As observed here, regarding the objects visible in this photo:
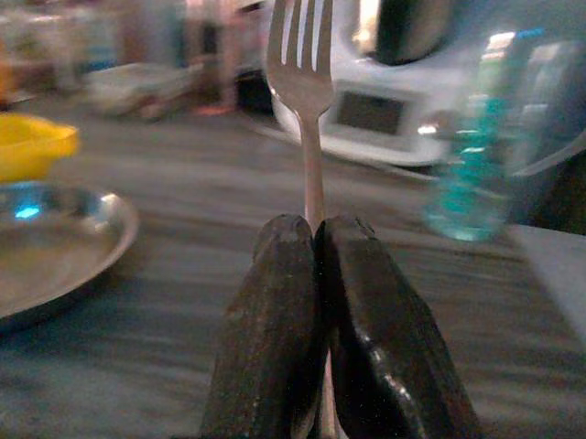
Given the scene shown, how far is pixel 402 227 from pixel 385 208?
3.8cm

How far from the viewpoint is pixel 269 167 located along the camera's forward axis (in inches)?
17.49

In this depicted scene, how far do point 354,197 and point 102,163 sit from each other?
278 mm

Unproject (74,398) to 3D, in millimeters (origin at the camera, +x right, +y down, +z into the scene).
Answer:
(-101, 87, 173)

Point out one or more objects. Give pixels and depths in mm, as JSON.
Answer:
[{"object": "fork", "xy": [306, 101], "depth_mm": 136}]

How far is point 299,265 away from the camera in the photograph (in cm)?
7.0

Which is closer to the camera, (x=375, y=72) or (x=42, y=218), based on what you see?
(x=42, y=218)

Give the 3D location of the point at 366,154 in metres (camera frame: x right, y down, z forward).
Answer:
(0.093, -0.072, 0.459)

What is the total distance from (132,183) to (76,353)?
0.687 ft

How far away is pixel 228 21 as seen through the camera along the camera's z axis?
57.2 centimetres

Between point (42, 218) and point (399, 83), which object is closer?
point (42, 218)

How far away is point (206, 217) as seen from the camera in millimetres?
328

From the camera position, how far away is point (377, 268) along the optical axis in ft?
0.226

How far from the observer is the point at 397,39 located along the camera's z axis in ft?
1.499

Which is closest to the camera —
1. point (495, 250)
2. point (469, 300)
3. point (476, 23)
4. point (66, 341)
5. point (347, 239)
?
point (347, 239)

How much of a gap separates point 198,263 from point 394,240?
0.169 metres

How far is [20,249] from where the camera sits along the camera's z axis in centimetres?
25.9

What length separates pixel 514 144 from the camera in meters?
0.285
